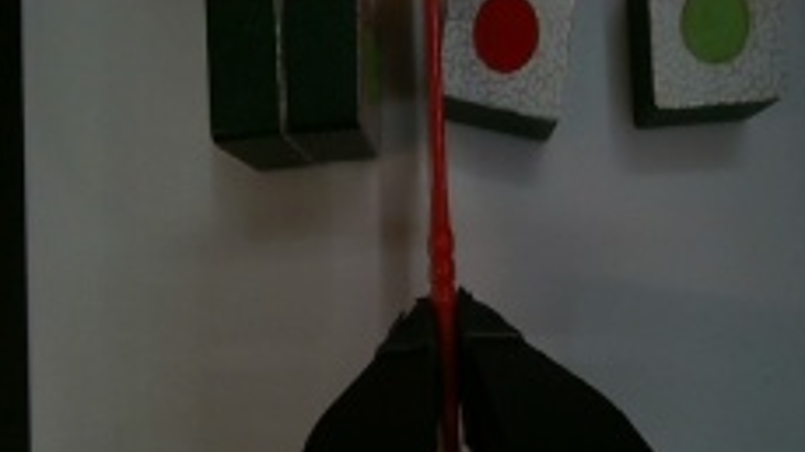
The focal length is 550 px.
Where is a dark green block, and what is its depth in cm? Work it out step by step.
Position in the image: (243, 8)
Opposite edges: (210, 74), (276, 65)
Size in pixels = √((276 − 210)² + (74 − 65)²) = 67 px
Actual size ≈ 1.7 cm
Depth = focal length × actual size ÷ size in pixels = 550 × 1.7 ÷ 67 = 14.0 cm
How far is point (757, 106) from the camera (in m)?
0.155
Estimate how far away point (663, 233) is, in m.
0.166
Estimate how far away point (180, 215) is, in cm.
17.7
